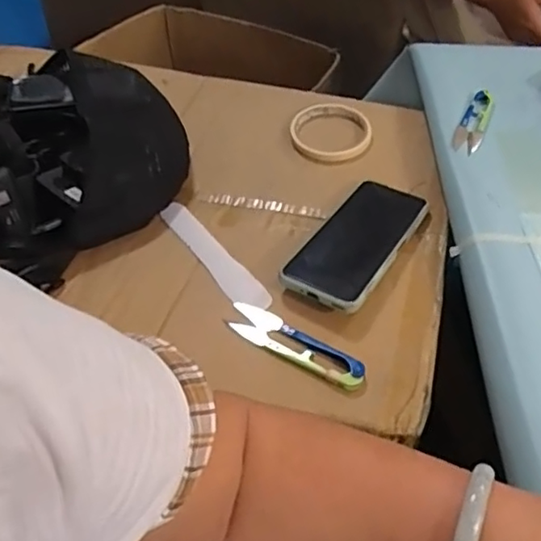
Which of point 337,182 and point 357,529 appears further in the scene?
point 337,182

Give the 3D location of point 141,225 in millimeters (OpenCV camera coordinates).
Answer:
(-116, -44, 555)

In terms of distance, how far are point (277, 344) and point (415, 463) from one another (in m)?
0.159

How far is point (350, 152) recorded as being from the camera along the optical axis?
2.000 feet

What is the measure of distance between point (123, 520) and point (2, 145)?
390 millimetres

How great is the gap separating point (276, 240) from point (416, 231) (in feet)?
0.430

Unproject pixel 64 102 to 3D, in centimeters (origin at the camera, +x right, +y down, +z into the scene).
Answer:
(-20.2, -16.9, 59.3)

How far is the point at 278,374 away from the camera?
0.450m

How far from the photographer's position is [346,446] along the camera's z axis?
34.7 centimetres

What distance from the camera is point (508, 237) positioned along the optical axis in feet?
1.575

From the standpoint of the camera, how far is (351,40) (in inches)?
63.14

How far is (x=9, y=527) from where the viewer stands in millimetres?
227

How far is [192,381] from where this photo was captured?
0.307 metres

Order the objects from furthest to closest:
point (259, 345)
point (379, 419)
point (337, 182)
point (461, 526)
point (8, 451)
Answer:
point (337, 182) > point (259, 345) > point (379, 419) > point (461, 526) > point (8, 451)

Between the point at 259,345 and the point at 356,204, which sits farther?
the point at 356,204

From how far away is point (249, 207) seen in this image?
1.891 feet

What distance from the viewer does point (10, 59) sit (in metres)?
0.694

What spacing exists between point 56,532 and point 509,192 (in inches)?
16.95

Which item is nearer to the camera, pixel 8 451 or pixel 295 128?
pixel 8 451

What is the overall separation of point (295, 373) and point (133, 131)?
0.863ft

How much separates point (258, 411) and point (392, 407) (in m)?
0.106

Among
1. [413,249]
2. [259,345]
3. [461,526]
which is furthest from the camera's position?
[413,249]

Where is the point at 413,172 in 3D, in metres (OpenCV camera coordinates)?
(0.148, -0.101, 0.578)
